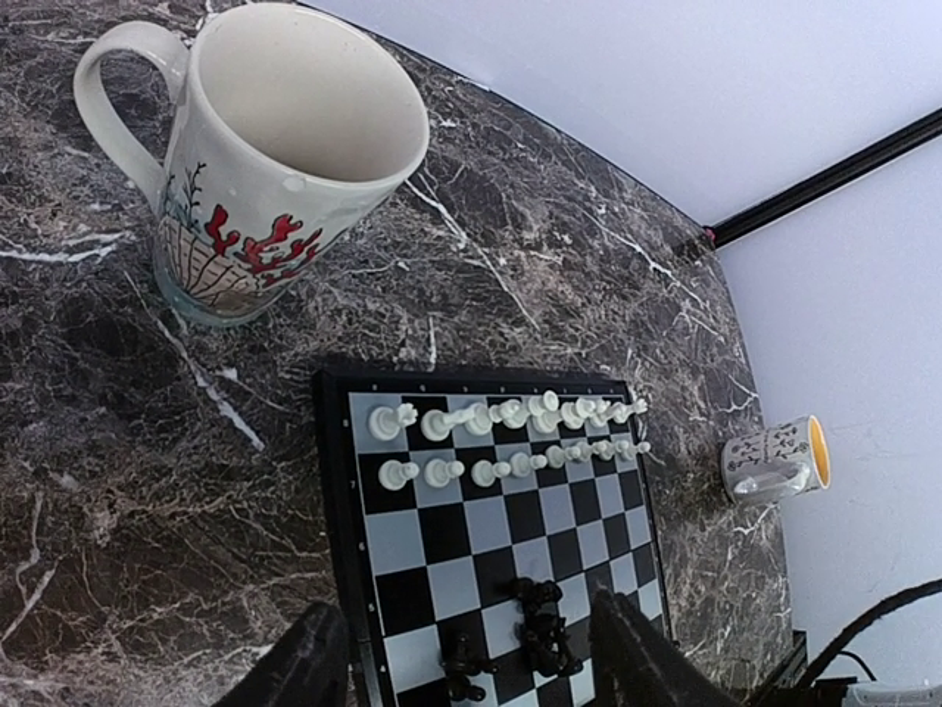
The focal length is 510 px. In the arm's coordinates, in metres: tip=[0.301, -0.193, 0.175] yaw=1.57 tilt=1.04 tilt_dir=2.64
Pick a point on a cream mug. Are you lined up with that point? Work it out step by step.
Cream mug: at (302, 121)
Where the gripper would land, going straight down: (251, 588)
Gap right in the image: about -0.034 m, after correcting for the viewing angle (in raw pixels, the point is right of the landing spot)
Gap up in the image: about 0.194 m
Image right, in the arm's axes = (cos(yaw), sin(yaw)) = (cos(1.57), sin(1.57)) = (0.001, 1.000)
Image up, in the arm's axes = (-sin(yaw), cos(yaw)) = (-1.000, 0.001)
Move = gap right * image right + gap up * image up = -0.034 * (0.001, 1.000) + 0.194 * (-1.000, 0.001) = (-0.194, -0.034) m
Goal = tip + move = (0.301, -0.193) + (-0.194, -0.034) = (0.107, -0.227) m
Length of the move = sqrt((-0.194)^2 + (-0.034)^2) = 0.197 m
Lined up (within 0.02 m)? 0.197 >= 0.02, so no
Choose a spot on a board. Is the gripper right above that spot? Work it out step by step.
Board: at (427, 558)
Where the gripper would land, going straight down: (251, 588)
Gap right in the image: about 0.091 m
Gap up in the image: about 0.020 m
Image right, in the arm's axes = (cos(yaw), sin(yaw)) = (cos(1.57), sin(1.57)) = (0.001, 1.000)
Image up, in the arm's axes = (-sin(yaw), cos(yaw)) = (-1.000, 0.001)
Move = gap right * image right + gap up * image up = 0.091 * (0.001, 1.000) + 0.020 * (-1.000, 0.001) = (-0.020, 0.091) m
Goal = tip + move = (0.301, -0.193) + (-0.020, 0.091) = (0.281, -0.102) m
Length of the move = sqrt((-0.020)^2 + 0.091^2) = 0.093 m
Lined up (within 0.02 m)? 0.093 >= 0.02, so no
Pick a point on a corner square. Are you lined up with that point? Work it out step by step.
Corner square: at (406, 610)
Where the gripper would land, going straight down: (251, 588)
Gap right in the image: about 0.078 m
Gap up in the image: about -0.008 m
Image right, in the arm's axes = (cos(yaw), sin(yaw)) = (cos(1.57), sin(1.57)) = (0.001, 1.000)
Image up, in the arm's axes = (-sin(yaw), cos(yaw)) = (-1.000, 0.001)
Move = gap right * image right + gap up * image up = 0.078 * (0.001, 1.000) + (-0.008) * (-1.000, 0.001) = (0.008, 0.078) m
Goal = tip + move = (0.301, -0.193) + (0.008, 0.078) = (0.309, -0.115) m
Length of the move = sqrt(0.008^2 + 0.078^2) = 0.078 m
Lined up (within 0.02 m)? 0.078 >= 0.02, so no
